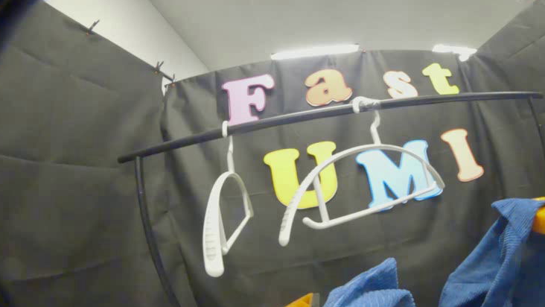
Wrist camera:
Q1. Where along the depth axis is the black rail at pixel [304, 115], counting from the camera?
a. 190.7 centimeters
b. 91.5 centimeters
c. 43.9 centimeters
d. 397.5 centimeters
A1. c

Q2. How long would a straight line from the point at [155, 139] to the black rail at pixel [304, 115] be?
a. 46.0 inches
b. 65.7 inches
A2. a

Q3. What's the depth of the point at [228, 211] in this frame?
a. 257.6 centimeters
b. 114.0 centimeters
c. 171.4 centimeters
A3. b

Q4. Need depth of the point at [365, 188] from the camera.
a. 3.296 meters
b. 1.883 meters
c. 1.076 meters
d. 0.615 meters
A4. c

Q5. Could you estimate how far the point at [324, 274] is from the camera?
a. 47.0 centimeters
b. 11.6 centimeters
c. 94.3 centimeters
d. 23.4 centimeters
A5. c

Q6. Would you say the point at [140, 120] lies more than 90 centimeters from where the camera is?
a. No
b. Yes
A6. b

